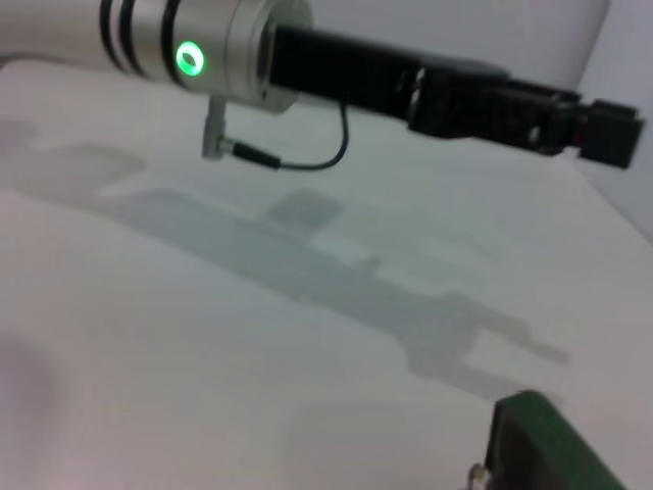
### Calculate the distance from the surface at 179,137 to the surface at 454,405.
Around 33.1 cm.

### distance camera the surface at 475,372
Looks like 36.1 cm.

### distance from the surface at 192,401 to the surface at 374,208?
Approximately 25.9 cm.

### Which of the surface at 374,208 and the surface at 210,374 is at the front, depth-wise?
The nearer one is the surface at 210,374.

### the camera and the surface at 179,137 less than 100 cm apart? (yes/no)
Yes.

